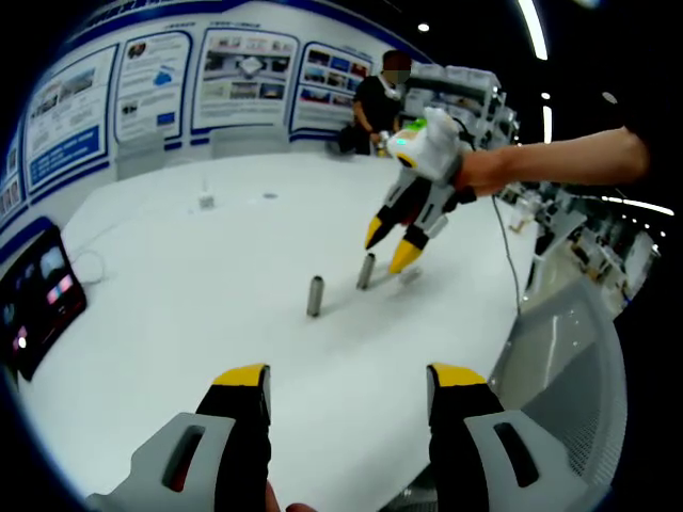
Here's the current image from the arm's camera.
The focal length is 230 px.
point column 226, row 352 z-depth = 0.203 metres
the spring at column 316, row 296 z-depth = 0.247 metres
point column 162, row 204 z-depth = 0.436 metres
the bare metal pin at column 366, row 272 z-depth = 0.307 metres
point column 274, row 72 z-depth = 1.505 metres
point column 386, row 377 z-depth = 0.217 metres
